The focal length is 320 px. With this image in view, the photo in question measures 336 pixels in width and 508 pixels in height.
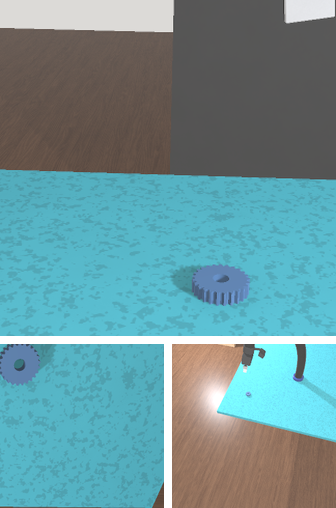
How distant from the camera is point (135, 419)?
1.299ft

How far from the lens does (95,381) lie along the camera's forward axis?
0.357 m

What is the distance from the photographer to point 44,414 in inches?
13.81

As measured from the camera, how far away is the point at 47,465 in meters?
0.381

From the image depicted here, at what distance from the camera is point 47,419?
0.355 meters

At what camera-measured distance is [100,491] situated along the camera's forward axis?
0.427 m

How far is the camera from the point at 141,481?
44.3cm

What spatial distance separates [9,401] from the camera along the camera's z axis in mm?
329
